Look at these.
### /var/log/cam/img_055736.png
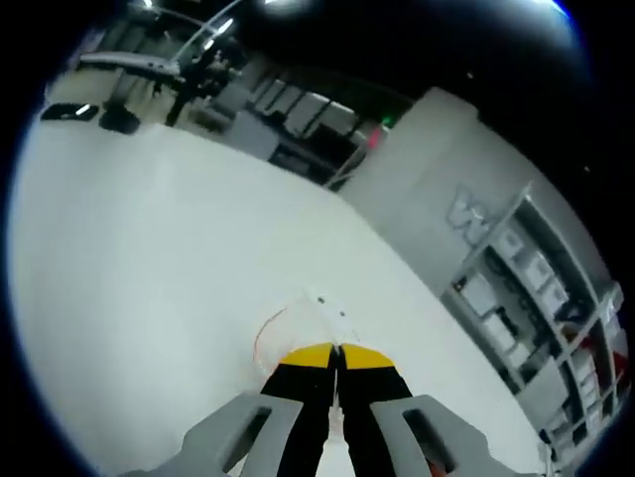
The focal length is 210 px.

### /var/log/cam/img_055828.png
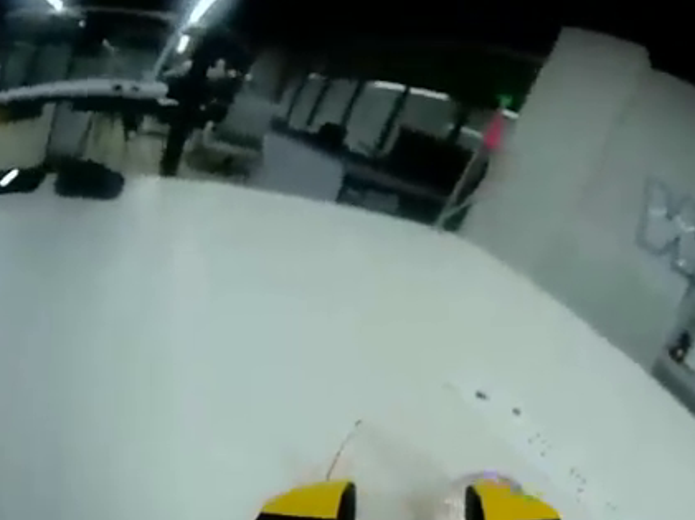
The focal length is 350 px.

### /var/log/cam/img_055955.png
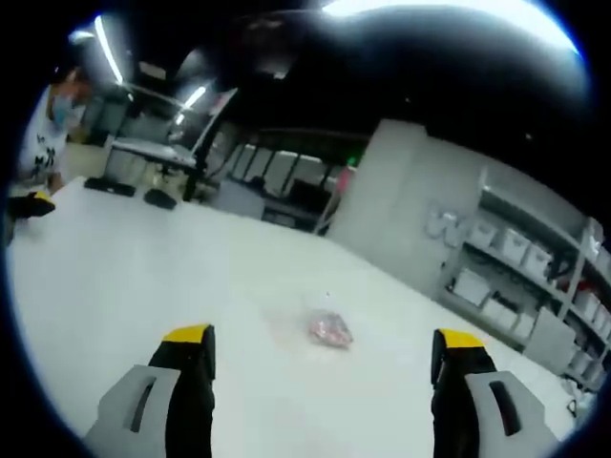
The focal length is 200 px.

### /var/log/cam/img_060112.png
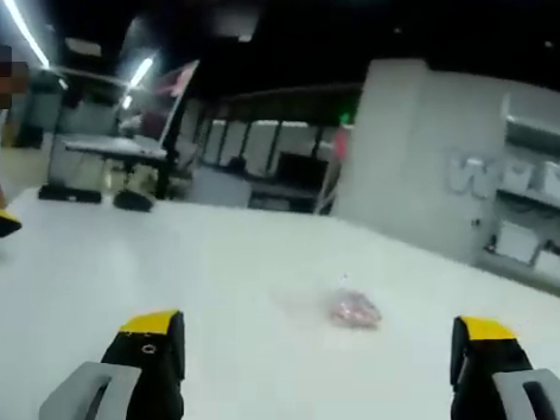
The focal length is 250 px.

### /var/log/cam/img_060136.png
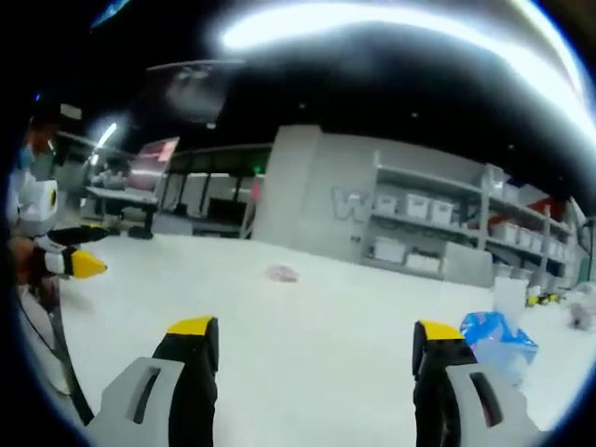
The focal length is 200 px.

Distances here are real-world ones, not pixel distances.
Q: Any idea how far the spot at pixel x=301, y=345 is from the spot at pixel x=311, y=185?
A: roughly 300 cm
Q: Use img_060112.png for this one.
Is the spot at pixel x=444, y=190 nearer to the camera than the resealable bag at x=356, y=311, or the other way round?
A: The resealable bag at x=356, y=311 is closest.
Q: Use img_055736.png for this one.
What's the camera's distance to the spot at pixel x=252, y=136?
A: It's about 181 cm away.
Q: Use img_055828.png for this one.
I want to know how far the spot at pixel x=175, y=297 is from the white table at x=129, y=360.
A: roughly 7 cm
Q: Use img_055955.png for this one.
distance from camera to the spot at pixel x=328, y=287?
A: The depth is 46 cm.
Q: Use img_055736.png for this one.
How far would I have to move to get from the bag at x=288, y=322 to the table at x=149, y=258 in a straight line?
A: Straight line: 15 cm.
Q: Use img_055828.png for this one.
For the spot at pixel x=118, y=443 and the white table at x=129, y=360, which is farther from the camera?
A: The white table at x=129, y=360 is more distant.
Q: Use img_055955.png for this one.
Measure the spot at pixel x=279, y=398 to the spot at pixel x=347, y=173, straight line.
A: Estimated: 290 cm.
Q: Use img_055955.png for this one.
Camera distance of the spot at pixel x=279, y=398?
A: Close to 13 cm.
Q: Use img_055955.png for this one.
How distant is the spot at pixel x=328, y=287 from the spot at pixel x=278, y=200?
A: 213 cm
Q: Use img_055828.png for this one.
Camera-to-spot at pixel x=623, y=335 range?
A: Around 179 cm.
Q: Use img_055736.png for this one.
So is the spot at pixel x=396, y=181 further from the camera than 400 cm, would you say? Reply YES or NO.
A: NO
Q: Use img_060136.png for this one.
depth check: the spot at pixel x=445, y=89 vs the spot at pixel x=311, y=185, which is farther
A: the spot at pixel x=311, y=185
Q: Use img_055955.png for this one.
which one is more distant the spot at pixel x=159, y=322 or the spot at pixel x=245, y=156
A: The spot at pixel x=245, y=156, it's more distant.
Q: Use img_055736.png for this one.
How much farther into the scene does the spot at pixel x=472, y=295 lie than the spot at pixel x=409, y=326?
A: 132 cm, approximately.
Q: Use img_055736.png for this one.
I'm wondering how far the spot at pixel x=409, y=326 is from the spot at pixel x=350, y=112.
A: My estimate is 366 cm.
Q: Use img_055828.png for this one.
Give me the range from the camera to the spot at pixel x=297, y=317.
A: The depth is 27 cm.
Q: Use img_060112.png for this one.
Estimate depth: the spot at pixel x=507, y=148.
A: 167 cm.
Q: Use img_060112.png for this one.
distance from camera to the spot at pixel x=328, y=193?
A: I'd say 294 cm.
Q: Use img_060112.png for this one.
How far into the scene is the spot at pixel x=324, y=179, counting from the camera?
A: Around 297 cm.
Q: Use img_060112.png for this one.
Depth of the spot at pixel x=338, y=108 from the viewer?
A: It's roughly 345 cm from the lens.
